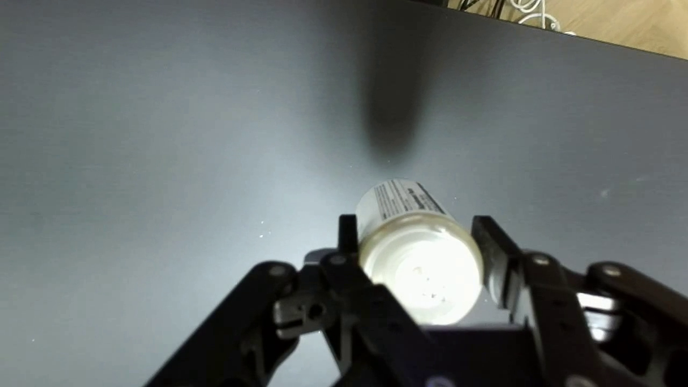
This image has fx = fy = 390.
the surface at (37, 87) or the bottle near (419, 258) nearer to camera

bottle near (419, 258)

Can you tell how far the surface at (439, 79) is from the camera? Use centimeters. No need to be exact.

32

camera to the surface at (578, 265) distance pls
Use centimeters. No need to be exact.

37

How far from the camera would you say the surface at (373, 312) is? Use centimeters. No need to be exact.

9

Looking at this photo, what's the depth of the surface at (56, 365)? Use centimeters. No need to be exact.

38

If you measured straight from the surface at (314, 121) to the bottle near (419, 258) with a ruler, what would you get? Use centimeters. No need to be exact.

20

